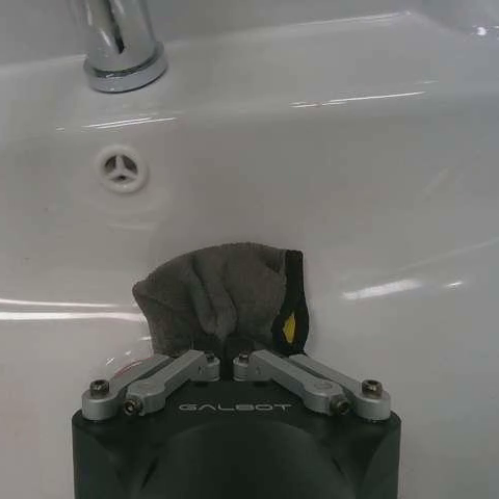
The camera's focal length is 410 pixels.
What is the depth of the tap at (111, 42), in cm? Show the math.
Physical span ≈ 3.8 cm
Endpoints: (86, 48), (153, 33)
Span in pixels = √((153 − 86)² + (48 − 33)²) = 69 px
Depth = focal length × physical span / span in pixels = 410 × 3.8 / 69 = 22.6 cm
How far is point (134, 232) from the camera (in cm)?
24.9
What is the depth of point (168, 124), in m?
0.212
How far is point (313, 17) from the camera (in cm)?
23.3
